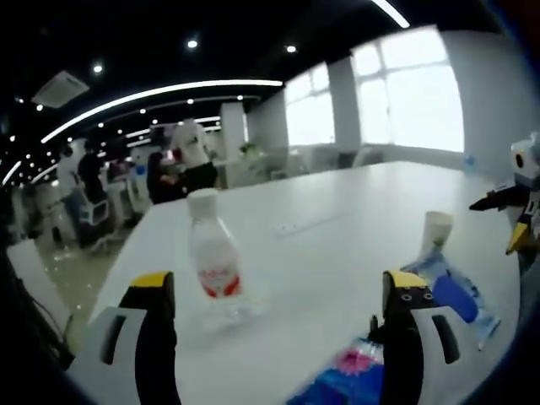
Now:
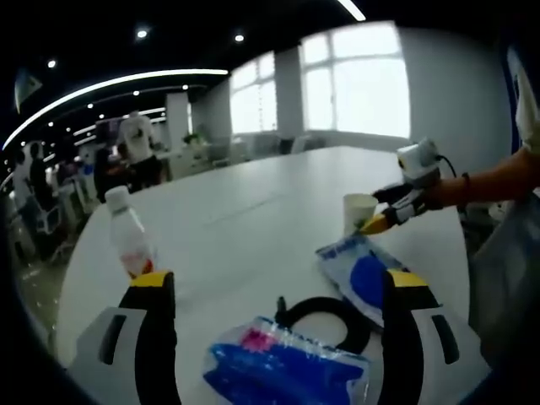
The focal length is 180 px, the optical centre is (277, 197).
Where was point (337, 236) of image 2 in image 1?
[414, 254]
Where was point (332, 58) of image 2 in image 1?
[385, 69]
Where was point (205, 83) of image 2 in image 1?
[259, 94]
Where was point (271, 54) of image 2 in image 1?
[324, 65]
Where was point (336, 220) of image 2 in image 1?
[411, 238]
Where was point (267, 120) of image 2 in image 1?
[324, 132]
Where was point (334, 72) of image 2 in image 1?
[387, 83]
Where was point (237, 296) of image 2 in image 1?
[324, 315]
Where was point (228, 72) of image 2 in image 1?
[282, 83]
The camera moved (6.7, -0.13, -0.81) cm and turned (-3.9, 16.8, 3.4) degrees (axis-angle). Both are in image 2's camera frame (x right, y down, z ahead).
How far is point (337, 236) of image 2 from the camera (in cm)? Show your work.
Same point in image 1: (414, 254)
Lens distortion: too large to triangulate
Depth by eye ~ 34.8 cm
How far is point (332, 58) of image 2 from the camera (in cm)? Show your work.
Same point in image 1: (385, 69)
Lens distortion: too large to triangulate
Depth by eye ~ 198.1 cm
